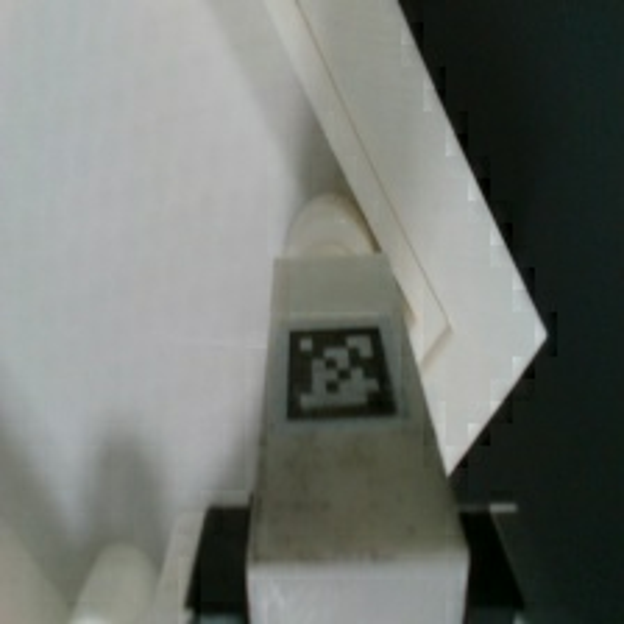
Q: What's the depth to pixel (96, 271)?
A) 34 cm
B) 16 cm
A: B)
Q: What's the depth to the leg at (332, 227)?
A) 23 cm
B) 9 cm
C) 36 cm
D) 14 cm
A: D)
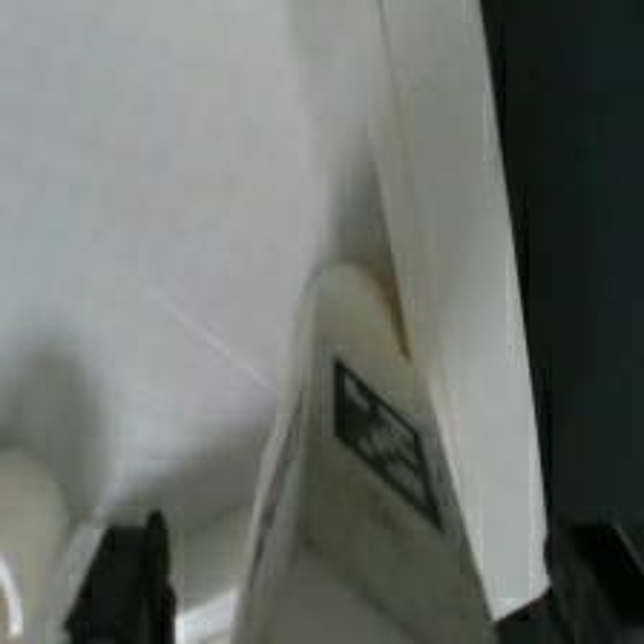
Q: What's the depth to the tagged leg at (375, 447)?
A) 8 cm
B) 4 cm
C) 2 cm
A: A)
Q: What's the depth to pixel (582, 286)?
A) 59 cm
B) 7 cm
C) 29 cm
D) 14 cm
A: D)
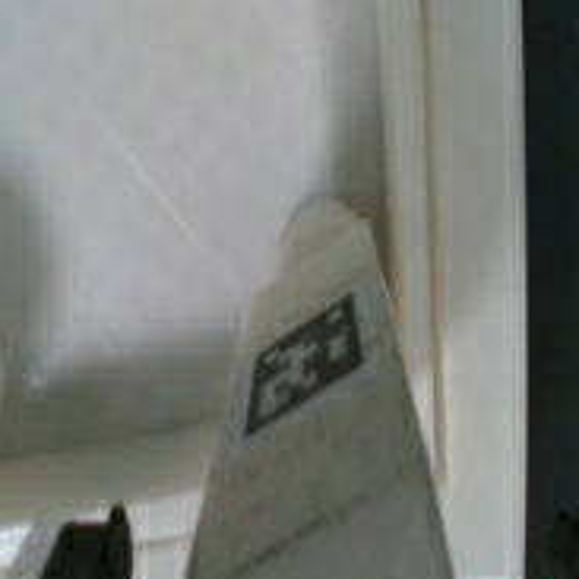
Q: What's the depth to pixel (99, 273)?
A) 15 cm
B) 10 cm
A: A)
Q: What's the depth to the leg at (327, 419)?
A) 7 cm
B) 35 cm
C) 16 cm
D) 3 cm
A: A)
